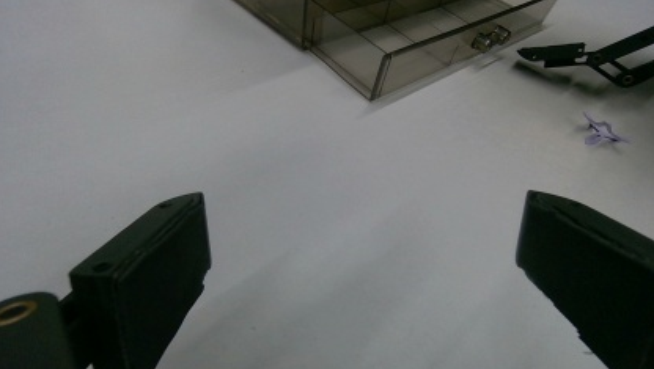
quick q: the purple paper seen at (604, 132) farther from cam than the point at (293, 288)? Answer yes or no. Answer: yes
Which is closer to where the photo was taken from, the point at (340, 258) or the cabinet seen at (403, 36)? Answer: the point at (340, 258)
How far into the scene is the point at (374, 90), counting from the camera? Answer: around 19.7 cm
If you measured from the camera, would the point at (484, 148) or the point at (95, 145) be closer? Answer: the point at (95, 145)
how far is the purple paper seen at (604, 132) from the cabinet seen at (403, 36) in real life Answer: around 15.0 cm
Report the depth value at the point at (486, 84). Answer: around 23.4 cm
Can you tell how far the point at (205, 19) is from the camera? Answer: around 24.8 cm
